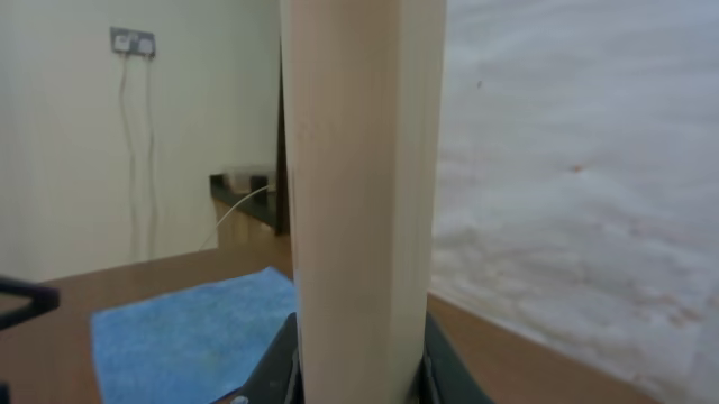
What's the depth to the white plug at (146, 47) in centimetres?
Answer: In this image, the depth of the white plug at (146, 47) is roughly 150.6 cm.
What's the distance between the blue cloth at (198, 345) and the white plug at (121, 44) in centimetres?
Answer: The 3D distance between the blue cloth at (198, 345) and the white plug at (121, 44) comes to 145.3 cm.
